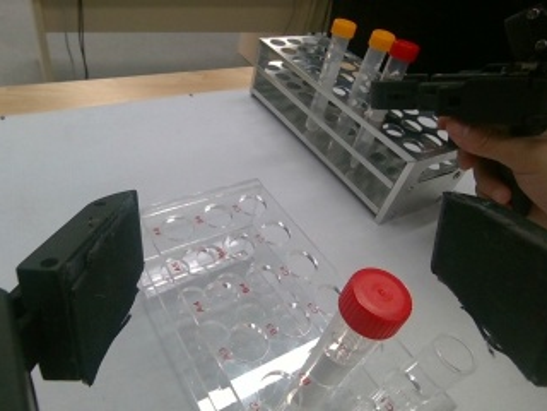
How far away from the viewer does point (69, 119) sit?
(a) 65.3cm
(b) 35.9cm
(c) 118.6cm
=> b
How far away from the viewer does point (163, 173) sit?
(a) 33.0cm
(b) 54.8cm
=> a
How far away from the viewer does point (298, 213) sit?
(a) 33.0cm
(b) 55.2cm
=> a
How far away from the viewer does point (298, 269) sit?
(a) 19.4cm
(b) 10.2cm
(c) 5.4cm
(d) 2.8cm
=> a
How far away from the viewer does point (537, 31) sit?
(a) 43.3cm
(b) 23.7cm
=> b
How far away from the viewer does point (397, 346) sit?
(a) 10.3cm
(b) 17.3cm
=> b
